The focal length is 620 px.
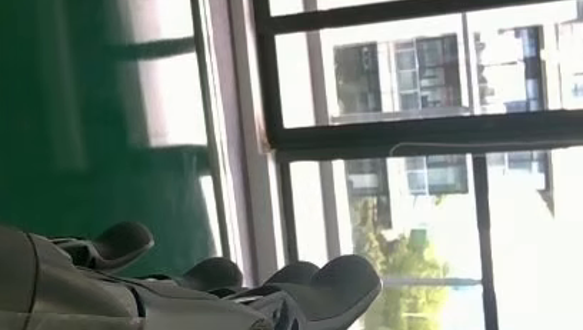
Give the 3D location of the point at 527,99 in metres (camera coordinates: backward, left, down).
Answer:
(-1.350, -0.495, -0.143)

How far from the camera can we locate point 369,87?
142.9cm

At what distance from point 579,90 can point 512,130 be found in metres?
0.152

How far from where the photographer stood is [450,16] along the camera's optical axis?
4.404ft

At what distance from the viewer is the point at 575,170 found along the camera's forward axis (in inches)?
54.13

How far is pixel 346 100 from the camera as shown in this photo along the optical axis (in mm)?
1451

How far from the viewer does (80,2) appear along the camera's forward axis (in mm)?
428

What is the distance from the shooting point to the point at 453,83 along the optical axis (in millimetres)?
1381

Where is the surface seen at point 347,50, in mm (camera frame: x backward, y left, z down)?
(-1418, -126, -265)

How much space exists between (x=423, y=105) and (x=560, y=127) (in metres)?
0.277

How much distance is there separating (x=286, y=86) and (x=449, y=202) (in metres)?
0.460

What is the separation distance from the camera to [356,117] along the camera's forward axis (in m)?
1.455

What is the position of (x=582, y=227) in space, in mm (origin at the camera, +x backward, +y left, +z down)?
(-1405, -619, 131)

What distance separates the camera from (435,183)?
146.6 cm

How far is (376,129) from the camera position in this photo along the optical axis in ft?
4.660
